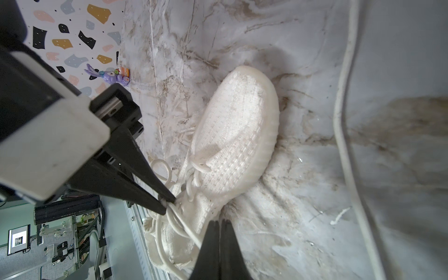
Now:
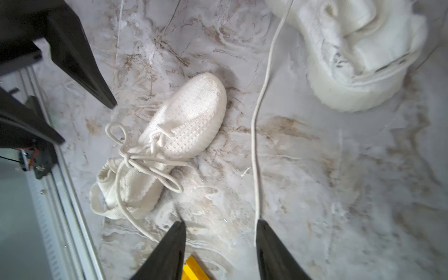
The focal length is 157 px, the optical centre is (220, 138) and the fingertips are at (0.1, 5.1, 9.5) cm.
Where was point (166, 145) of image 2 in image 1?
[203, 183]
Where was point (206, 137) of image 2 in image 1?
[256, 163]
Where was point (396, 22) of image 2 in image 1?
out of view
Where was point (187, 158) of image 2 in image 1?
[236, 194]
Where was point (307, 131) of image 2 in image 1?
out of view
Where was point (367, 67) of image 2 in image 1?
out of view
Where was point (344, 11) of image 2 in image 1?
out of view
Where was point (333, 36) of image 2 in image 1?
out of view
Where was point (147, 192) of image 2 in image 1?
[194, 244]
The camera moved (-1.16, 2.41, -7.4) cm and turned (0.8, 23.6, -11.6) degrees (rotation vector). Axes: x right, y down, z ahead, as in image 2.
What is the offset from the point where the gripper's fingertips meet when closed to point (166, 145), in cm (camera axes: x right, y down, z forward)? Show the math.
In image 1: (203, 183)
Lens distortion: small
With the camera's turn undone = (203, 183) rotated by (-0.8, -23.6, 11.6) degrees = (119, 180)
Shift in x = 119 - 166 = -47 px
Pixels from centre = 119 - 220 = -101 px
Depth = (focal length * move right - pixels from centre * move ahead) / shift = (157 * (-1.16) - (-101) * (-7.4)) / (-47) = (-182.12 - 747.4) / (-47) = -929.52 / (-47) = 19.8 cm
Right of the camera ≈ -6.9 cm
Down from the camera ≈ 0.7 cm
Offset = (right, down, depth) - fingertips = (-6.9, 0.7, 19.8) - (0.1, 5.1, 9.5) = (-7.0, -4.4, 10.3) cm
Between the fingers? no
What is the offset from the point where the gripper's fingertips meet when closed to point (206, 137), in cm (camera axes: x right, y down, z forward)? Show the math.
In image 1: (256, 163)
Lens distortion: small
With the camera's turn undone = (256, 163) rotated by (-0.8, -23.6, 11.6) degrees = (185, 165)
Shift in y = 165 - 137 = 28 px
Pixels from centre = 165 - 138 = 27 px
Depth = (focal length * move down - pixels from centre * move ahead) / shift = (157 * 2.41 - 27 * (-7.4)) / 28 = (378.37 - (-199.8)) / 28 = 578.17 / 28 = 20.6 cm
Right of the camera = (x - centre x) * depth / focal length = (206 - 220) * 20.6 / 157 = -1.8 cm
Down from the camera = (y - centre y) * depth / focal length = (137 - 138) * 20.6 / 157 = -0.1 cm
Offset = (right, down, depth) - fingertips = (-1.8, -0.1, 20.6) - (0.1, 5.1, 9.5) = (-1.9, -5.2, 11.1) cm
Between the fingers? no
